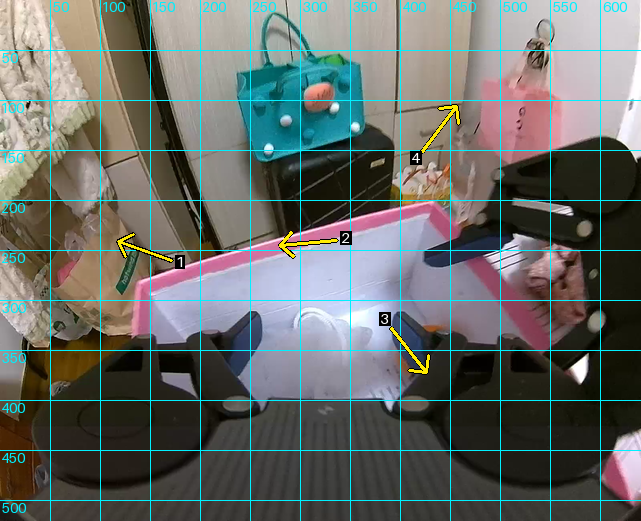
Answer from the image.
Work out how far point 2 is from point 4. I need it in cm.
118.2
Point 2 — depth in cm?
18.1
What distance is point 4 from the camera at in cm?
104.0
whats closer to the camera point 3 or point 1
point 3
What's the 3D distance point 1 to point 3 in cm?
96.6
